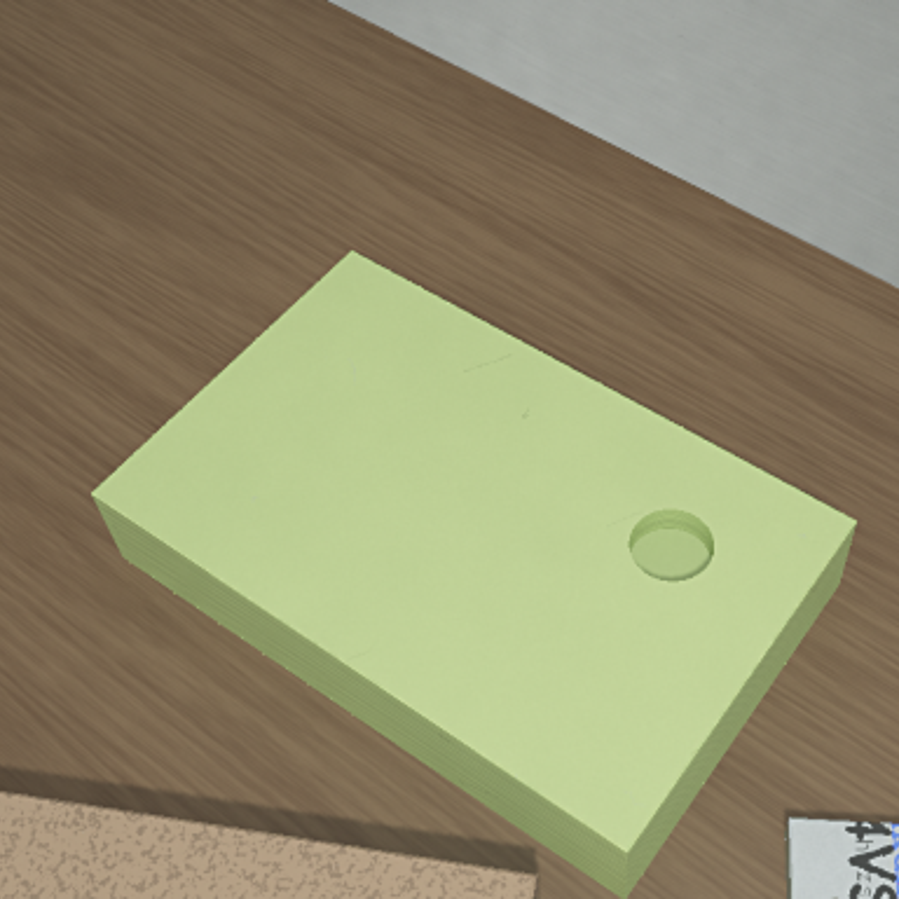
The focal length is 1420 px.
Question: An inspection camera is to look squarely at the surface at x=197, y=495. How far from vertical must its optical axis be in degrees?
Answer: 0

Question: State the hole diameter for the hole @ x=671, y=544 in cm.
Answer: 1.9

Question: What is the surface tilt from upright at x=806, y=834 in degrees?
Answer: 90

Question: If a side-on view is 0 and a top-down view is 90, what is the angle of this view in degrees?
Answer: 54

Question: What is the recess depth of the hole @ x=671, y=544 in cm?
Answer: 0.8

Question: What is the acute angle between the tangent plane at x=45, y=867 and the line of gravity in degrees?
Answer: 90

